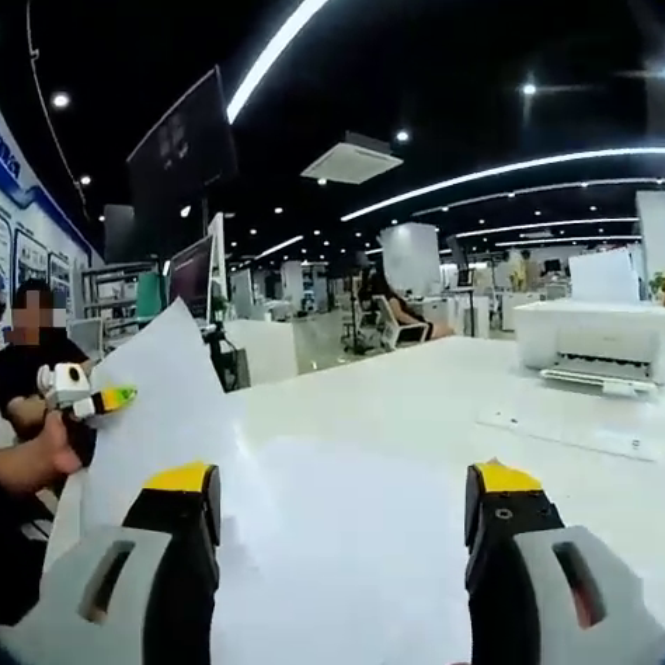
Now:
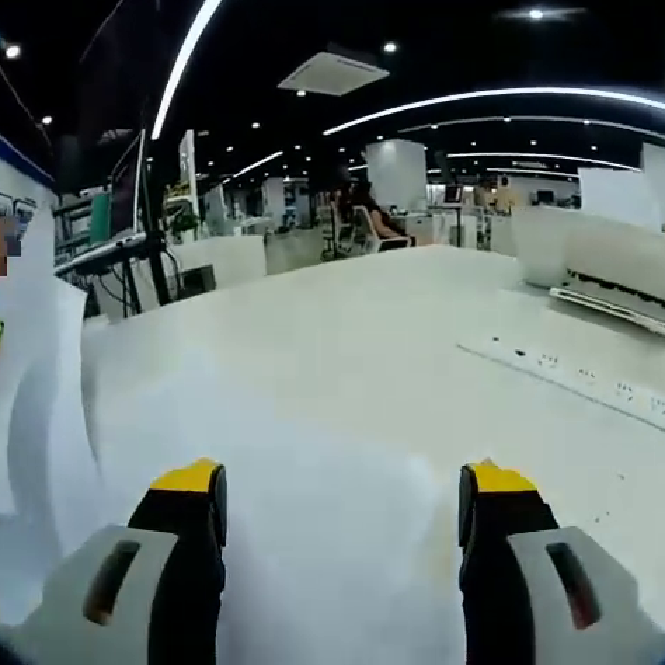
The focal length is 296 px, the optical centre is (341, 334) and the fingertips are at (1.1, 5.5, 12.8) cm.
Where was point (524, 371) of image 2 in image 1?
[520, 433]
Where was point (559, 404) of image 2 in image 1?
[551, 454]
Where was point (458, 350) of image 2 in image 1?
[466, 422]
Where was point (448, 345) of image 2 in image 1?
[458, 420]
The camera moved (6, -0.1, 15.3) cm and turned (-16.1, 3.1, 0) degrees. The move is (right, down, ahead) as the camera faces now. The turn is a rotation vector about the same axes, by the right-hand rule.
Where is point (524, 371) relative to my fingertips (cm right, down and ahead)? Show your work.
Same point in image 1: (520, 433)
Lens distortion: too large to triangulate
Estimated depth ≈ 22.1 cm
Right of the camera ≈ 15.9 cm
Down from the camera ≈ 3.2 cm
Offset = (right, down, depth) - fingertips = (15.9, 3.2, 22.1) - (1.1, 5.5, 12.8) = (14.8, -2.3, 9.3) cm
Between the fingers? no
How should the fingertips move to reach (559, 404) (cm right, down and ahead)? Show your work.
Same point in image 1: (551, 454)
Lens distortion: too large to triangulate
Estimated depth ≈ 17.3 cm
Right of the camera ≈ 16.3 cm
Down from the camera ≈ 5.2 cm
Offset = (right, down, depth) - fingertips = (16.3, 5.2, 17.3) - (1.1, 5.5, 12.8) = (15.2, -0.3, 4.5) cm
Between the fingers? no
